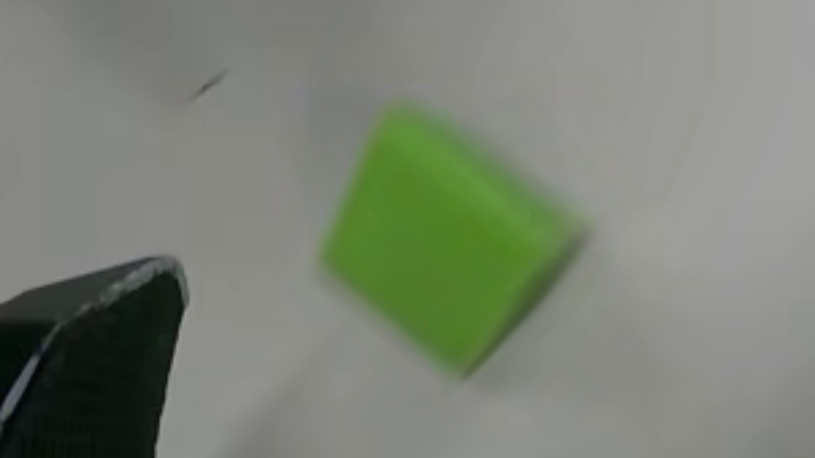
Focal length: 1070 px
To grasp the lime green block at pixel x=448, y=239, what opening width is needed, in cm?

3.1 centimetres

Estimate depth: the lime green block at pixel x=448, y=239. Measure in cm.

15.0 centimetres

